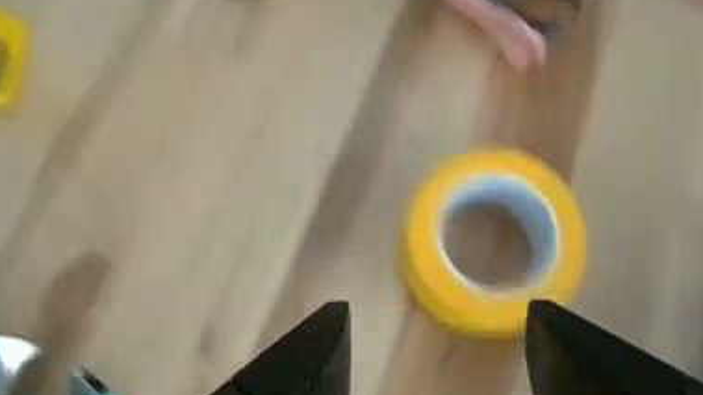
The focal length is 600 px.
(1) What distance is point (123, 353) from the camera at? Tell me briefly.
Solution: The camera depth at point (123, 353) is 20.4 cm.
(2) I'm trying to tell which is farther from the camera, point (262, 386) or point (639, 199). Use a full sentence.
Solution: Of the two, point (262, 386) and point (639, 199), the farther is point (639, 199).
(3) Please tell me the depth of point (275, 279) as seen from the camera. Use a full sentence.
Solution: Relative to the camera, point (275, 279) sits at a depth of 21.4 cm.
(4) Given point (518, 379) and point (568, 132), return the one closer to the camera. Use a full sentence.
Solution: In the comparison between point (518, 379) and point (568, 132), the closer to the camera is point (518, 379).
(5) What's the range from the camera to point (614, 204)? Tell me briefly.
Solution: From the lens, point (614, 204) is about 22.6 cm away.
